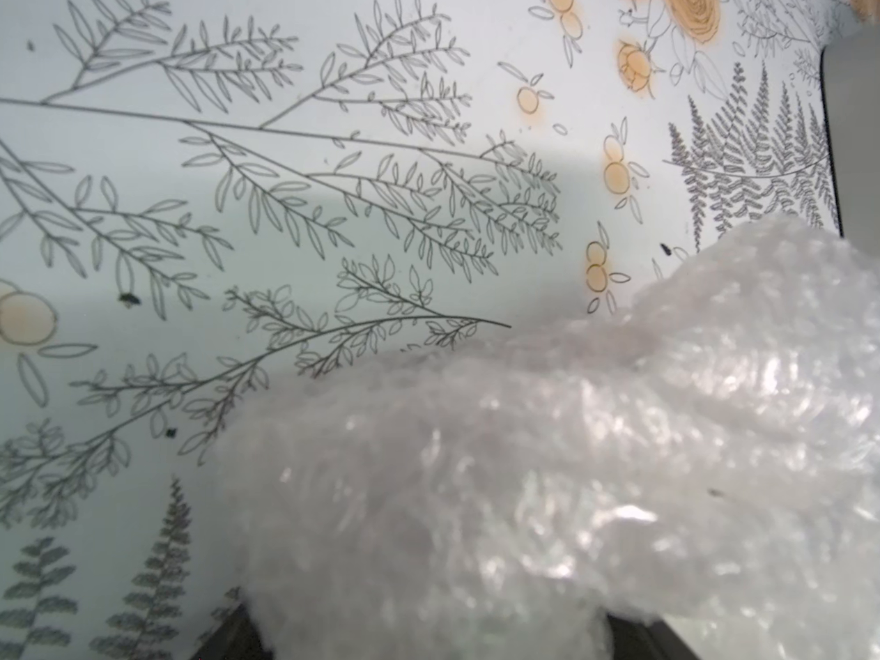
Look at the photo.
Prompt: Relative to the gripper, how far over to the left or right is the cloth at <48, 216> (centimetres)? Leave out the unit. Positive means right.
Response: -7.3

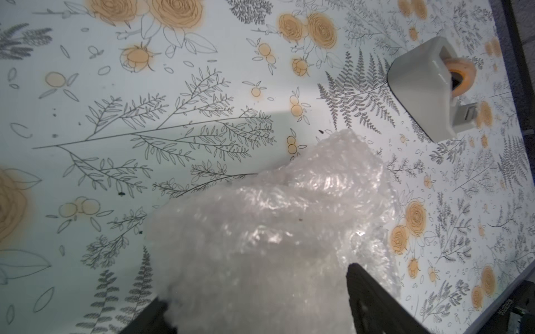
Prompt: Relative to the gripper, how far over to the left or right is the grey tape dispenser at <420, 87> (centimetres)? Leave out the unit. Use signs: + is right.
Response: +17.5

